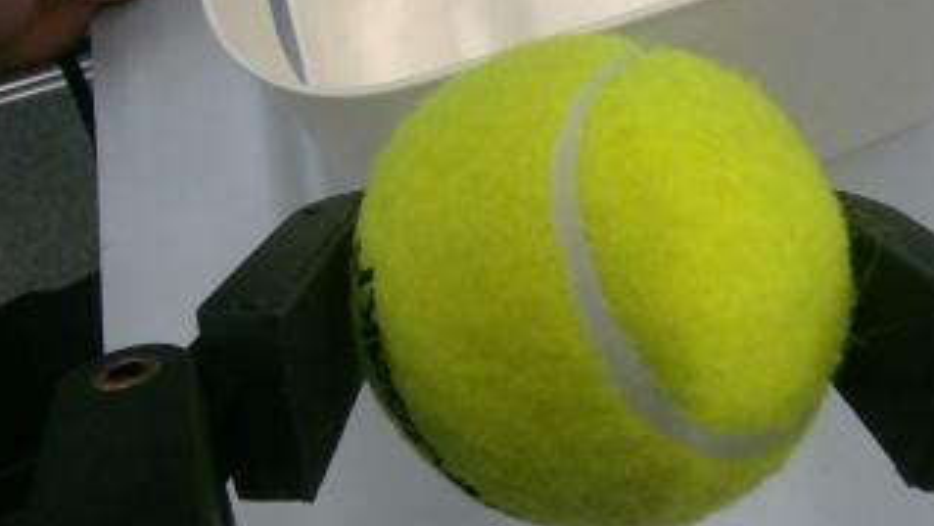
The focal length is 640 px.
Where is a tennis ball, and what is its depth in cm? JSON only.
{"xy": [600, 298], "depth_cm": 6.5}
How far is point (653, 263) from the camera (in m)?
0.07
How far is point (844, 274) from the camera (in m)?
0.08
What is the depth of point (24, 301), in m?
0.40
